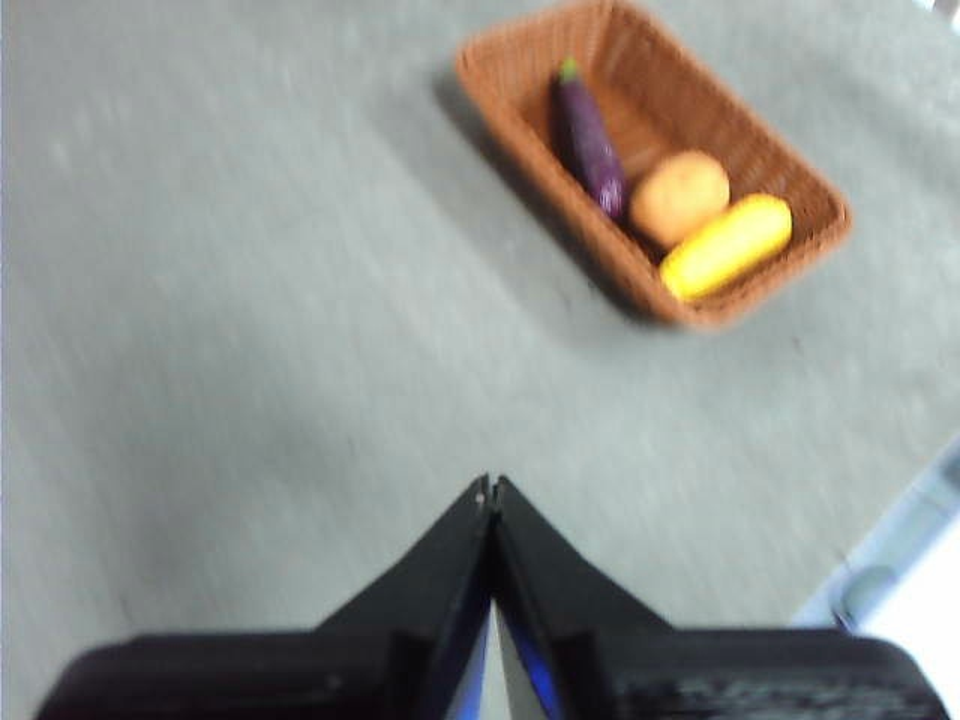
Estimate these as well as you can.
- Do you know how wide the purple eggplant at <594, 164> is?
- 3.4 centimetres.
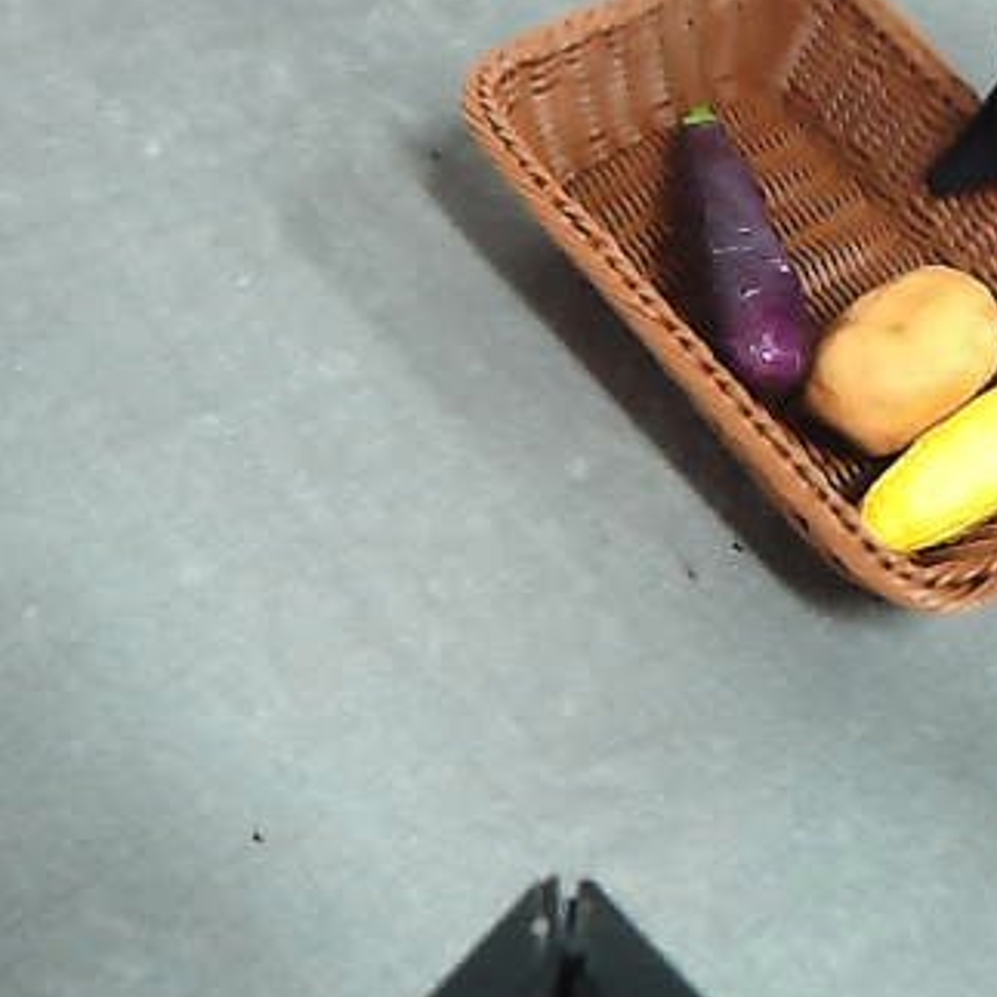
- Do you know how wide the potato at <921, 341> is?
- 5.7 centimetres.
